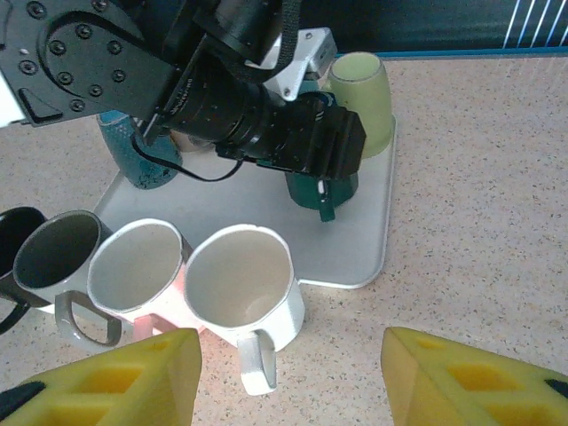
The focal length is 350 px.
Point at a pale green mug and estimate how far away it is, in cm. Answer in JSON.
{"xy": [363, 101], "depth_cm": 37.6}
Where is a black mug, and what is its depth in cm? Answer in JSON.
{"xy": [18, 234], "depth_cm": 37.5}
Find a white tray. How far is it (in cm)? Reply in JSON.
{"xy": [372, 240], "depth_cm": 36.8}
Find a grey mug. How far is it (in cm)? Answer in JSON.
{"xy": [62, 257], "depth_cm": 33.4}
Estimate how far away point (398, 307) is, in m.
0.325
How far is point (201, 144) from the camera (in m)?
0.491
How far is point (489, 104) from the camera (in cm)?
45.5
